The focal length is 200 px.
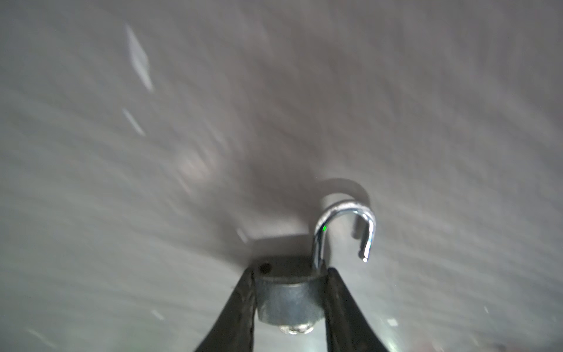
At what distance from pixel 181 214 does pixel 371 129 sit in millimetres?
78

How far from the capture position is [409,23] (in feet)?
0.18

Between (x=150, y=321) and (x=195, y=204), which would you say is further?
(x=150, y=321)

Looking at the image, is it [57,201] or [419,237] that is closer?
[57,201]

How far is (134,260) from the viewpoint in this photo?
8.8 centimetres

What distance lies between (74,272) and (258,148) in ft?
0.33

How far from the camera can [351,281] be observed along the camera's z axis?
10.4cm

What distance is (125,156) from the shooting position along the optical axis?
6.6 cm

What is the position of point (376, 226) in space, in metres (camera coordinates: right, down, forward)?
(0.039, 0.025, 0.088)

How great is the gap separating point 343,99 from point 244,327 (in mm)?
82

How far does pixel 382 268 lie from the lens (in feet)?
0.33

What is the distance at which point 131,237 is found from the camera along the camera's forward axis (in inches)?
3.21

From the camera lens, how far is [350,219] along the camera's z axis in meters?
0.09

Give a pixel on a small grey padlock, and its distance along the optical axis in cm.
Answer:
(287, 301), 8.1 cm

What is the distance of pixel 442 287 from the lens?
0.369ft

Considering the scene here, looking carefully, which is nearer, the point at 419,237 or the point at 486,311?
the point at 419,237

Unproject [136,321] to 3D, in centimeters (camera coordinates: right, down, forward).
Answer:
(-8.4, 7.8, 10.8)

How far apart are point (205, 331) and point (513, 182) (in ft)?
0.56
